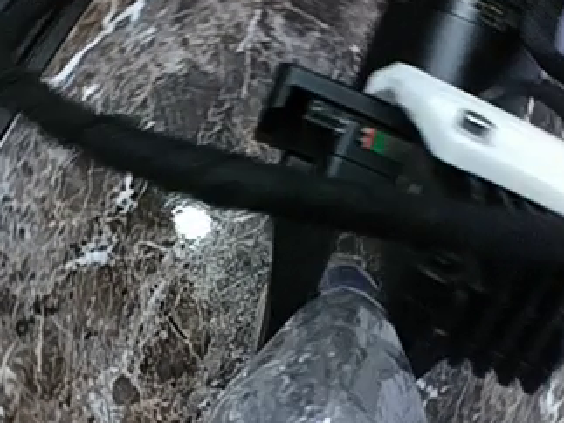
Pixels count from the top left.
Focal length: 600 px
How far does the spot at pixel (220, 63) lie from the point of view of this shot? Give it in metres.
Close to 0.414 metres.
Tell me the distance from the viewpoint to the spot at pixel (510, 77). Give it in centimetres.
16.3 centimetres or so.
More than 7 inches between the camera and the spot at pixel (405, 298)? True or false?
false
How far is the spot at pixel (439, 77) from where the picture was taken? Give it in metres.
Estimated at 0.161 metres.
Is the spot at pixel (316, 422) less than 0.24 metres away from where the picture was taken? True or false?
true
